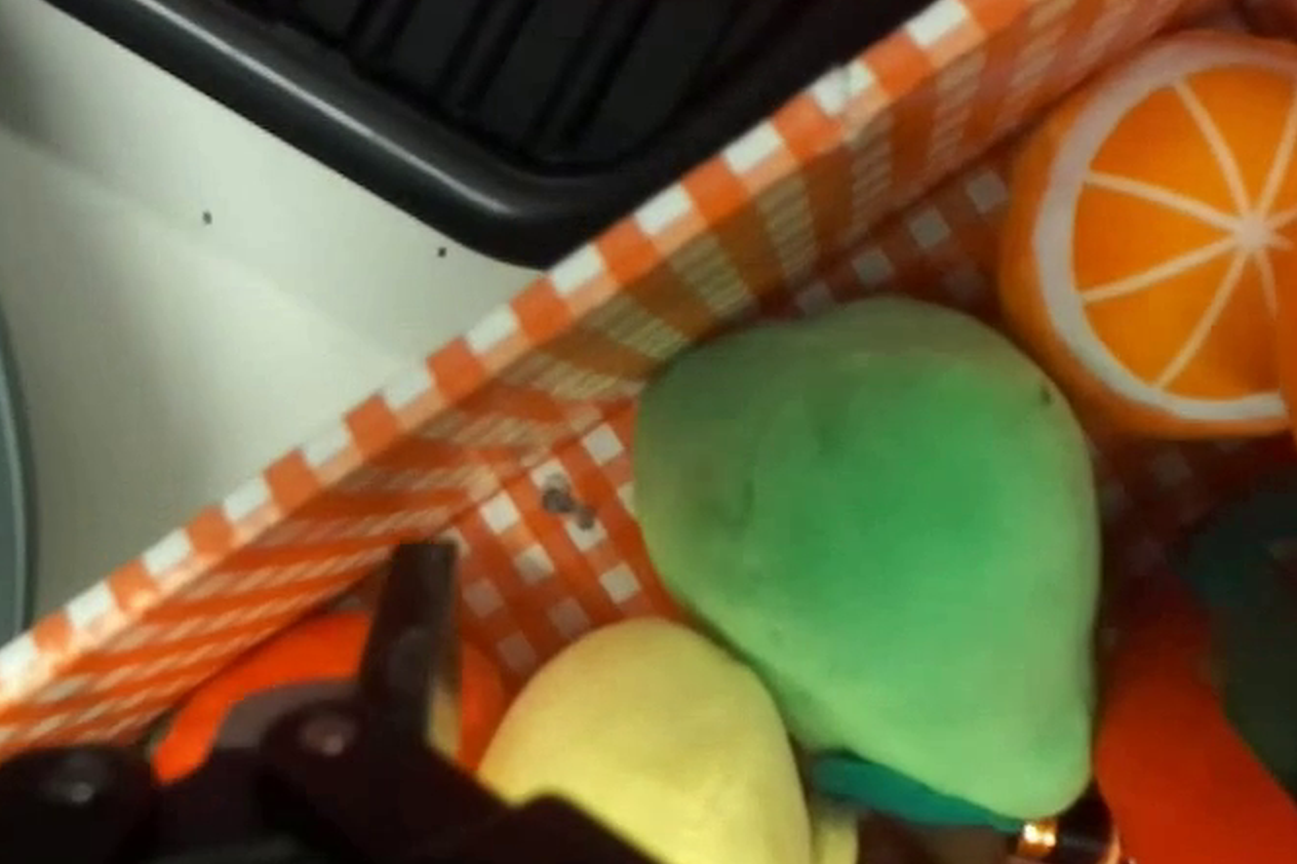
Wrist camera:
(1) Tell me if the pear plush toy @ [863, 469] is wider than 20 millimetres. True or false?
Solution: True
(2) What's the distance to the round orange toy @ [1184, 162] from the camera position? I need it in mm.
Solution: Depth: 184 millimetres.
